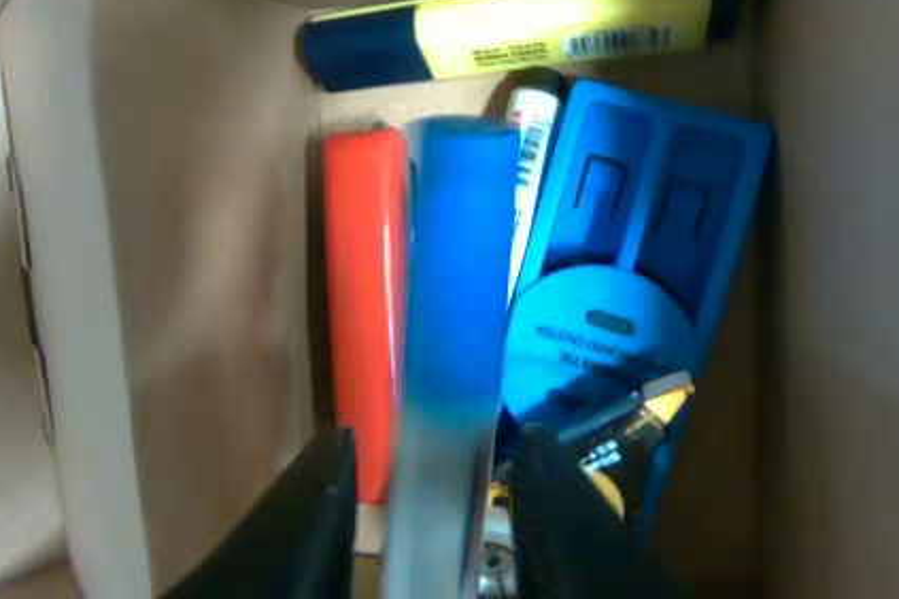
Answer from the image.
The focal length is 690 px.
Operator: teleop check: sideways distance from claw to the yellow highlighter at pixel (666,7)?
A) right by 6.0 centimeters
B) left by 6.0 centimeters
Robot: A
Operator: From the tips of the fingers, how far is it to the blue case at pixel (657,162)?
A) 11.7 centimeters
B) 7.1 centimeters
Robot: A
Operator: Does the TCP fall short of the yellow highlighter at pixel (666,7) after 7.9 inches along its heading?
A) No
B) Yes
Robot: A
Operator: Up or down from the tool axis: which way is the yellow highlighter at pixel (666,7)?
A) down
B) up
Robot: B
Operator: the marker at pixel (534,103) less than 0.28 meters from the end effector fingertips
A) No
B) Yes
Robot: B
